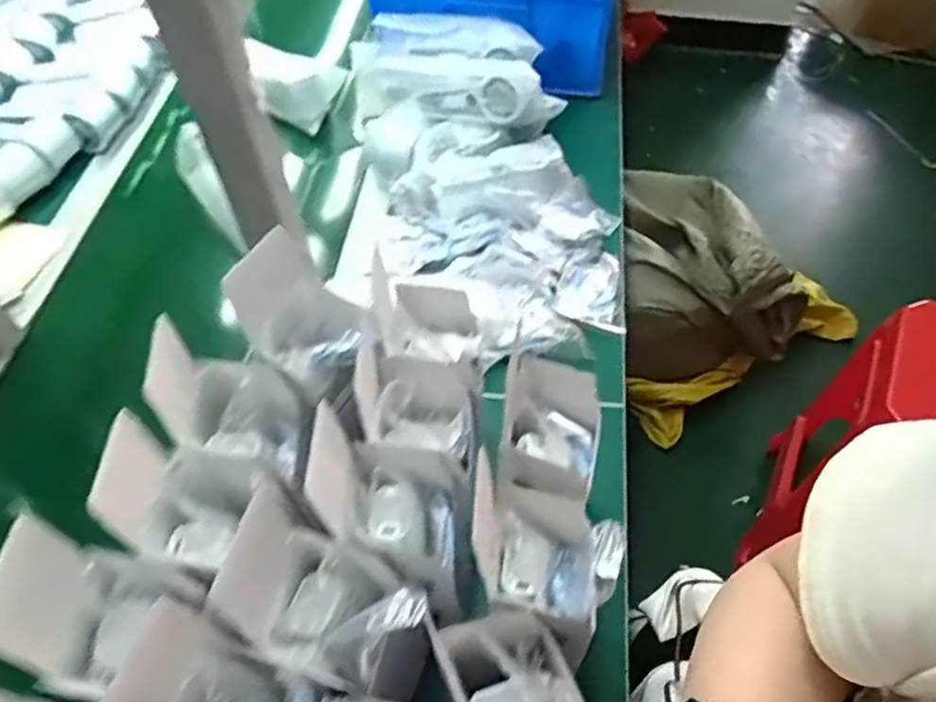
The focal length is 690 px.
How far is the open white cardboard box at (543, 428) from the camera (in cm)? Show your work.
Endpoints: (548, 358), (548, 493)
Physical span ≈ 10.0 cm
Span in pixels = 493 - 358 = 135 px
Distance from the camera = focal length × physical span / span in pixels = 690 × 10.0 / 135 = 51.1 cm
